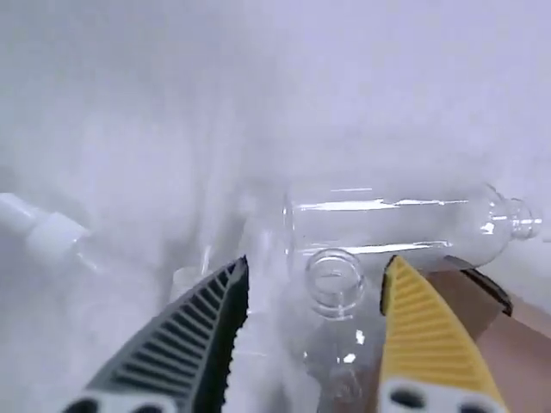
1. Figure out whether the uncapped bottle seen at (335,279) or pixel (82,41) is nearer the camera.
pixel (82,41)
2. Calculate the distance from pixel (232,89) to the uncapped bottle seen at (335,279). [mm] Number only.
105
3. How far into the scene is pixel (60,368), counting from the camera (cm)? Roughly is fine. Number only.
20
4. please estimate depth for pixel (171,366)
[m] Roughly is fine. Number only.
0.09
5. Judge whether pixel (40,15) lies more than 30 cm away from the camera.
no
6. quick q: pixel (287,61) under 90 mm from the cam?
no
